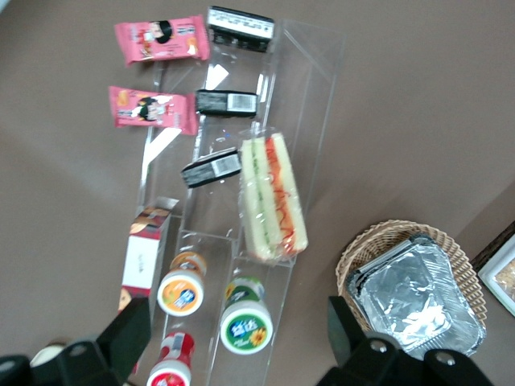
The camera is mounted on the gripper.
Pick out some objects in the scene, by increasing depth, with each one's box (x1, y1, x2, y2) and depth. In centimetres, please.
1. wrapped sandwich: [241, 133, 308, 262]; 29.3 cm
2. white plastic bottle: [220, 277, 274, 355]; 32.2 cm
3. white plastic bottle: [157, 252, 207, 316]; 37.5 cm
4. pink snack packet: [114, 15, 210, 67]; 41.7 cm
5. red and white box: [118, 207, 171, 320]; 42.2 cm
6. pink snack packet: [109, 86, 199, 135]; 43.0 cm
7. clear plastic tray: [133, 20, 344, 386]; 50.3 cm
8. round wicker basket: [336, 220, 487, 331]; 51.5 cm
9. silver foil package: [347, 235, 486, 359]; 53.1 cm

